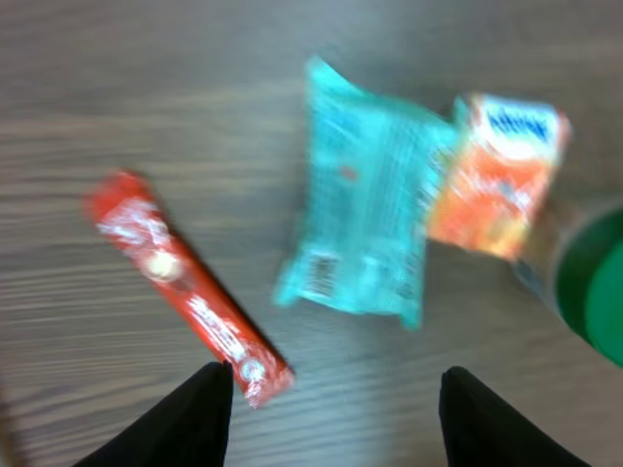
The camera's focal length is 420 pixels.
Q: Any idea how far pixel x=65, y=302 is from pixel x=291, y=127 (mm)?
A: 171mm.
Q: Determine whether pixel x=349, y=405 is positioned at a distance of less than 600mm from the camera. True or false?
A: True.
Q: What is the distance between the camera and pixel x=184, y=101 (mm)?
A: 224mm.
